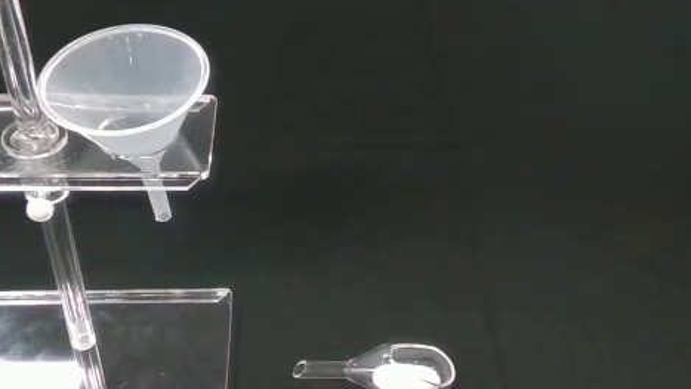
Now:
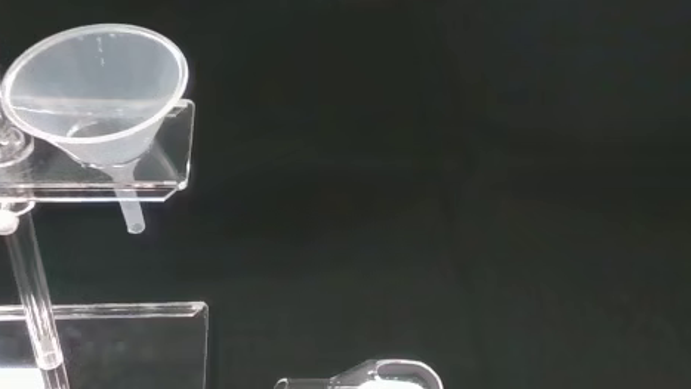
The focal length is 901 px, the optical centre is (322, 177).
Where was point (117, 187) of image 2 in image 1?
[145, 176]
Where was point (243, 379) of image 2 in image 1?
[265, 361]
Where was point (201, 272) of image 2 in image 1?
[226, 260]
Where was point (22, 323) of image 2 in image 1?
[58, 307]
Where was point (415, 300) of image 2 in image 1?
[430, 288]
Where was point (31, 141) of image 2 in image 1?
[65, 134]
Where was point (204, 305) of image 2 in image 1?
[229, 291]
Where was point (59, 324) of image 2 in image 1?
[93, 308]
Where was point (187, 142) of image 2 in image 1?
[209, 135]
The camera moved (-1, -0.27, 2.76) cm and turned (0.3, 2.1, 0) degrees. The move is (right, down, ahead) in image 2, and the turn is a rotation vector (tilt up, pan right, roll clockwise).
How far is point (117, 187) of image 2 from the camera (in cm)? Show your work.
In image 1: (145, 176)
Lens distortion: small
Without the rotation = (145, 176) rotated by (-0.3, -2.1, 0) degrees = (110, 181)
Parallax in x = 110 − 117 = -7 px, too small to triangulate
Depth ≈ 44.7 cm
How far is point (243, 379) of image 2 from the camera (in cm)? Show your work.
In image 1: (265, 361)
Lens distortion: small
Without the rotation = (265, 361) rotated by (-0.3, -2.1, 0) degrees = (232, 366)
Parallax in y = 366 − 379 = -13 px
Pixels from centre = 366 − 177 = 189 px
Depth = (focal length × move down − pixels from centre × move ahead) / parallax = (901 × (-0.27) − 189 × 2.76) / (-13) = (-243.27 − 521.64) / (-13) = -764.91 / (-13) = 58.8 cm
